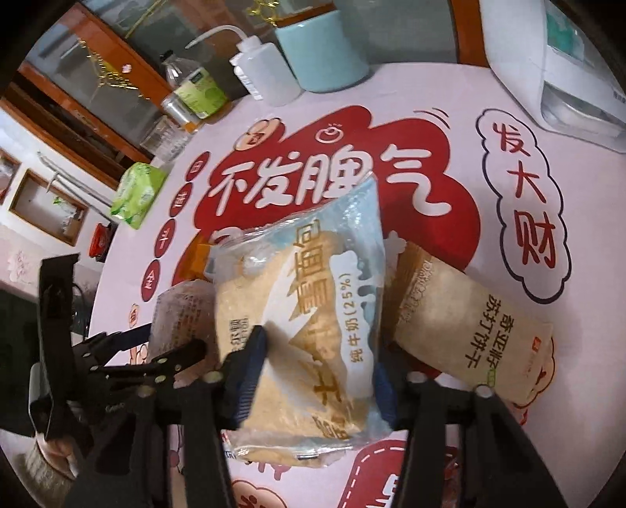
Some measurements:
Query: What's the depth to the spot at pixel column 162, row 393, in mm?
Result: Roughly 67mm.
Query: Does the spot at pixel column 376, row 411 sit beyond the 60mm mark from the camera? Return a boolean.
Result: True
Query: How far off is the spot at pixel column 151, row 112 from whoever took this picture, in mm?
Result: Roughly 945mm.
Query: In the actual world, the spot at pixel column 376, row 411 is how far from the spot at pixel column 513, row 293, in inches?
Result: Roughly 5.0in.
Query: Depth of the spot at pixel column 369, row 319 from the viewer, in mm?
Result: Roughly 94mm.
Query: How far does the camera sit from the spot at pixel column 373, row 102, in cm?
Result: Roughly 23.4cm.
